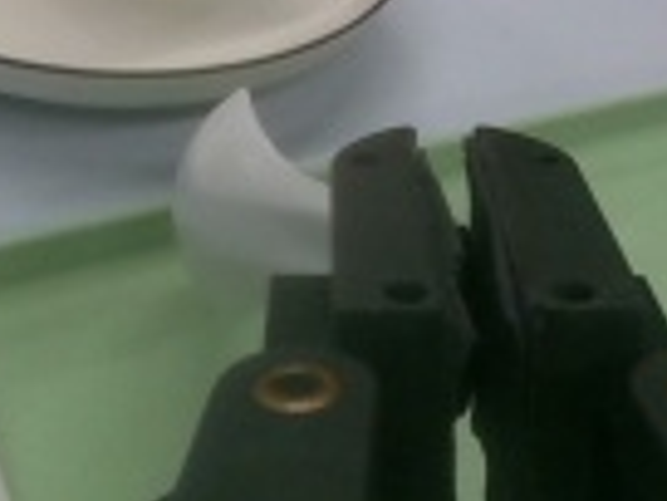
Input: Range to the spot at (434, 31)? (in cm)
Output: The camera is 32.0 cm from the spot at (434, 31).
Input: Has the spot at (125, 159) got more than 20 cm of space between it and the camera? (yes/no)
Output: yes
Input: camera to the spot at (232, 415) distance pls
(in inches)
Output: Maybe 2.8 in.
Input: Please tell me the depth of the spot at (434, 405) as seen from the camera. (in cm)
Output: The depth is 8.1 cm.
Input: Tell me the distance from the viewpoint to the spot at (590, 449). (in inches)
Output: It's roughly 3.2 in from the lens.
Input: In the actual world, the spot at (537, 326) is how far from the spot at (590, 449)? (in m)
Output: That's roughly 0.010 m.
